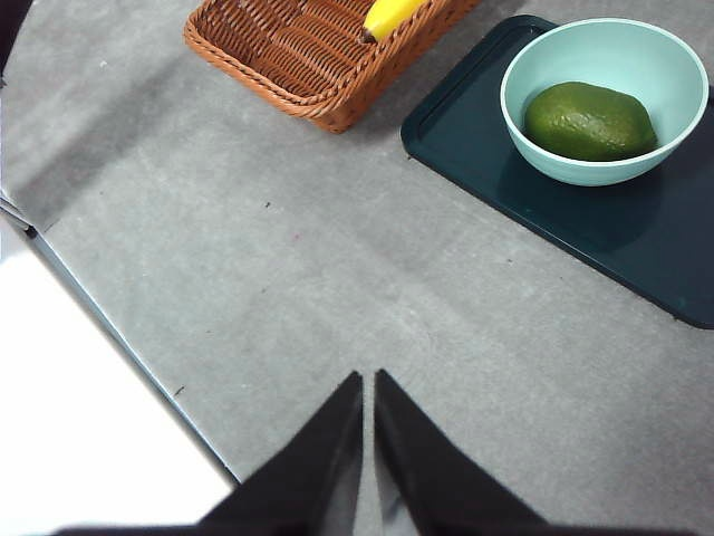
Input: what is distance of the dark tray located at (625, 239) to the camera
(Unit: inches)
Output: 13.0
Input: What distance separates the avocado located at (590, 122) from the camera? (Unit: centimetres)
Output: 31.5
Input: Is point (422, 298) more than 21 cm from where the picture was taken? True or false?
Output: true
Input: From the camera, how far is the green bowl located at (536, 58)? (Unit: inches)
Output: 13.8
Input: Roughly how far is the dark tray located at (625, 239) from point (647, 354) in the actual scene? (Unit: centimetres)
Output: 7.6
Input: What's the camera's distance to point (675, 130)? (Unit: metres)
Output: 0.314
